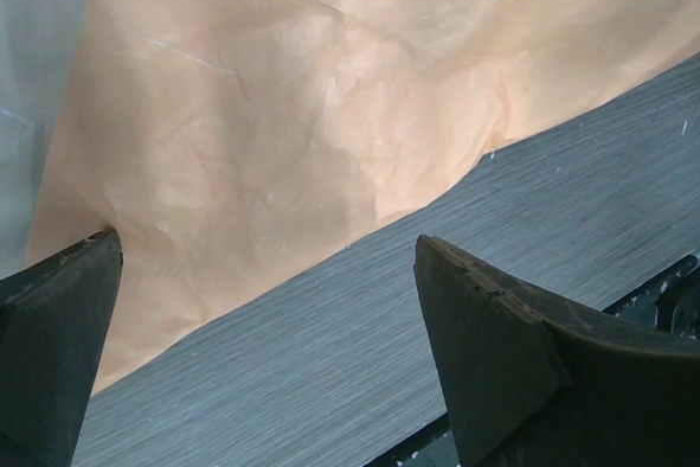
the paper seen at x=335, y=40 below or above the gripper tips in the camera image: Above.
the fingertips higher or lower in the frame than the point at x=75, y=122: Lower.
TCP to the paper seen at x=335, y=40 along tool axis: 6.5 cm.
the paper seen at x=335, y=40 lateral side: Right.
